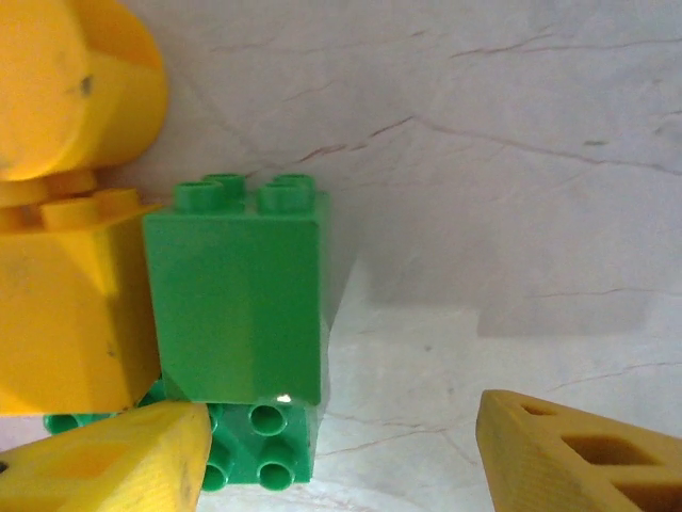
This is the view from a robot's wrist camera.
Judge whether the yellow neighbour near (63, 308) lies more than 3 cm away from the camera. Yes
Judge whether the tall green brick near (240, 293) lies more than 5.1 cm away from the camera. Yes
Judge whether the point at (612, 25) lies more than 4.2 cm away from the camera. Yes
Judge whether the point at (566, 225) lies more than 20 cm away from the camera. No
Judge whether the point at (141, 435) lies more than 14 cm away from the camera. No
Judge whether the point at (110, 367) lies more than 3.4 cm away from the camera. Yes
